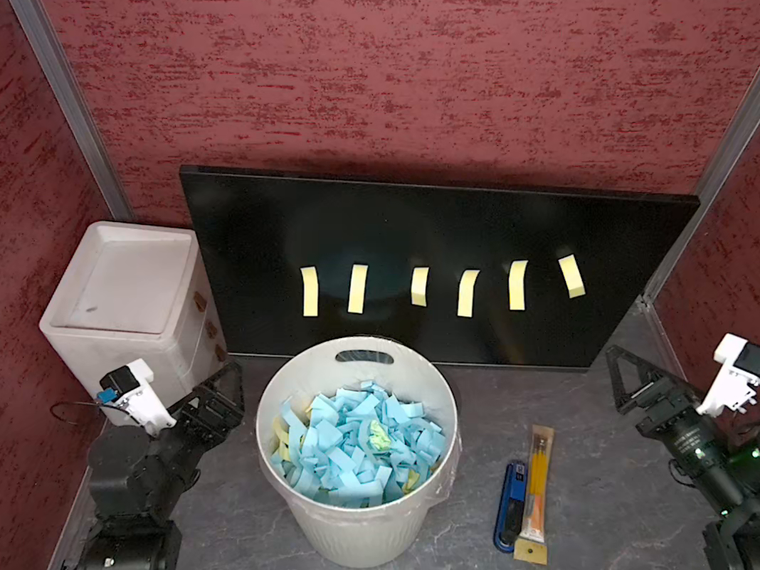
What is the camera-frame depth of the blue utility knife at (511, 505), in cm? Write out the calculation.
Edge pixels: (504, 550), (518, 460)
Physical span ≈ 15.0 cm
Span in pixels = √((518 - 504)² + (550 - 460)²) = 91 px
Focal length ≈ 520 px
Distance = focal length × physical span / span in pixels = 520 × 15.0 / 91 = 85.7 cm
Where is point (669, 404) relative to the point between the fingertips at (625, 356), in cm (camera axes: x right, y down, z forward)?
0.4, 4.7, -8.8
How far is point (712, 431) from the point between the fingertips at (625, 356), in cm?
12.8
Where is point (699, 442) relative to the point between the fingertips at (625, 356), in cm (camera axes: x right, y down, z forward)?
3.1, 8.6, -9.6
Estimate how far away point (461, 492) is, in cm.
91.7
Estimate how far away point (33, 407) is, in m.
0.83
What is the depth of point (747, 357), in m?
0.54
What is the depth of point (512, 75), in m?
0.88
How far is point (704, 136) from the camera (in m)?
0.98
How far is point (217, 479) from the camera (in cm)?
91.9
